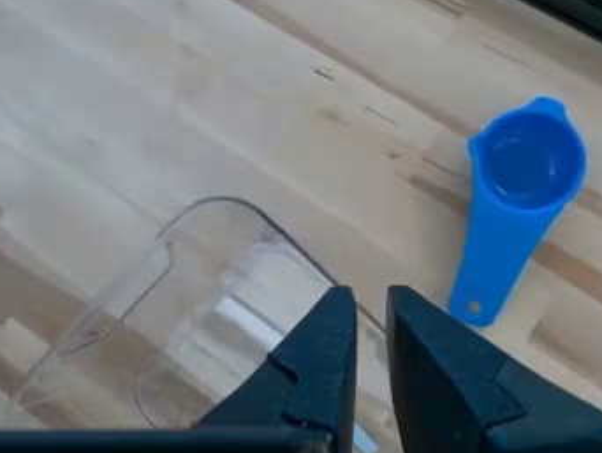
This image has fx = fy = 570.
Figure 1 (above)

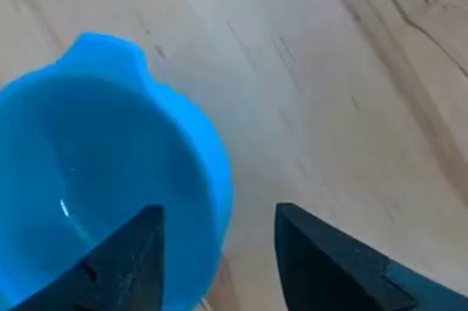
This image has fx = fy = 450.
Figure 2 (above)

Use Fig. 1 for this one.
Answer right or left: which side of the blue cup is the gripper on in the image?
Left.
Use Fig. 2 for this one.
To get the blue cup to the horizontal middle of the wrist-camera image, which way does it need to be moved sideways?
Right.
